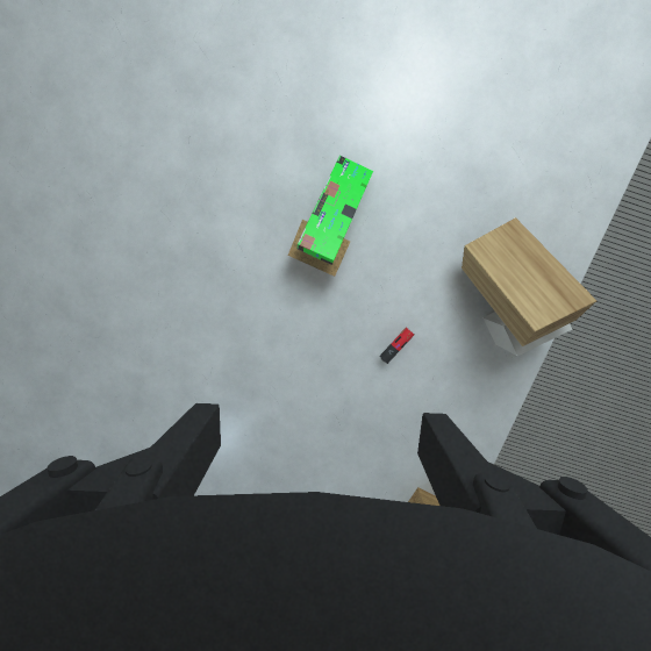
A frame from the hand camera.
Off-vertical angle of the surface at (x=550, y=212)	90 degrees
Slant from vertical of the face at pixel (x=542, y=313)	54 degrees
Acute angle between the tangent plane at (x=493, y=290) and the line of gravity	1 degree
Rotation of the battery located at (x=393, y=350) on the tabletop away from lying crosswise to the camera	50 degrees
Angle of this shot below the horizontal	78 degrees
